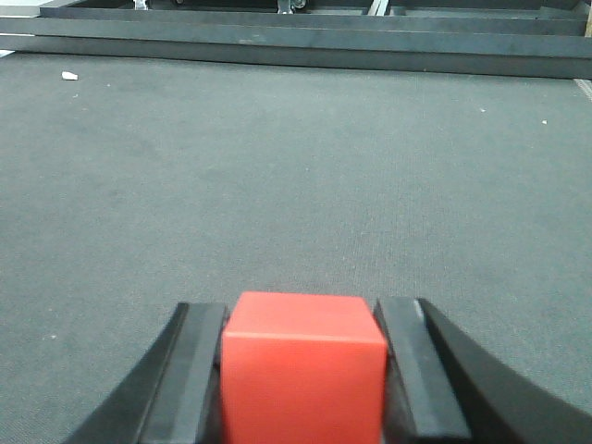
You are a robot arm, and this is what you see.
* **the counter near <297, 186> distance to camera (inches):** 23.3
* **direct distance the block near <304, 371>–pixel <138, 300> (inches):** 14.6
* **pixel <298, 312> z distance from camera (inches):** 4.4
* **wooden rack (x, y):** can't see any wooden rack
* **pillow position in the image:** not found
